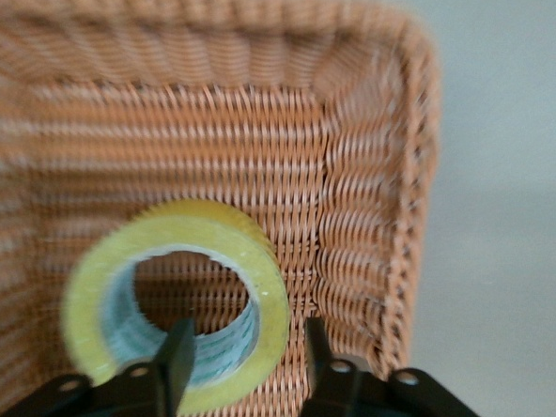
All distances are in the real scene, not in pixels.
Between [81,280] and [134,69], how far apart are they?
112 mm

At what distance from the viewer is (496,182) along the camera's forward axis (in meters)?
0.242

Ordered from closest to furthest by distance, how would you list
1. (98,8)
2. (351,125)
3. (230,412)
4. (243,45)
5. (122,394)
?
(122,394) < (98,8) < (243,45) < (351,125) < (230,412)

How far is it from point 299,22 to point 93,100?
0.123 m

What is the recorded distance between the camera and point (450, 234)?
24.4 centimetres

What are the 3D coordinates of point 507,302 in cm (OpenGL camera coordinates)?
(16.2, -6.7, -25.8)

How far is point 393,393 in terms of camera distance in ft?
0.344

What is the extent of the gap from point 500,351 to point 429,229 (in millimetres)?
110

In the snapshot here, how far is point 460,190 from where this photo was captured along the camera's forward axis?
24.0 cm

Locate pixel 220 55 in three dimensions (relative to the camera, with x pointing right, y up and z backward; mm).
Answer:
(-30, 78, -183)

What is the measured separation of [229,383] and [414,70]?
17.5 cm

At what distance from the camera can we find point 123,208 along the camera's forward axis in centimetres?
21.3

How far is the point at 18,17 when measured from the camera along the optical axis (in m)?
0.152

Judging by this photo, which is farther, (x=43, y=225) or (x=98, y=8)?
(x=43, y=225)

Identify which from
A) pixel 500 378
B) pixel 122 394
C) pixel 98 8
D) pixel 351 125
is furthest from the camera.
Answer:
pixel 500 378

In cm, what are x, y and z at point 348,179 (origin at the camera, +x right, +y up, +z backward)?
(4.0, 1.6, -20.6)

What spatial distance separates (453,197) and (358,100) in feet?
0.327

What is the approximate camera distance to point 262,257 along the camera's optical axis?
17.1 centimetres

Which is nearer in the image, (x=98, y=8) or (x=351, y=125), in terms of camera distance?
(x=98, y=8)

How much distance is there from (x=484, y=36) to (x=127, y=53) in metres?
0.212

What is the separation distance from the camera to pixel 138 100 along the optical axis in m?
0.204

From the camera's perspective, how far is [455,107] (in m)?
0.231
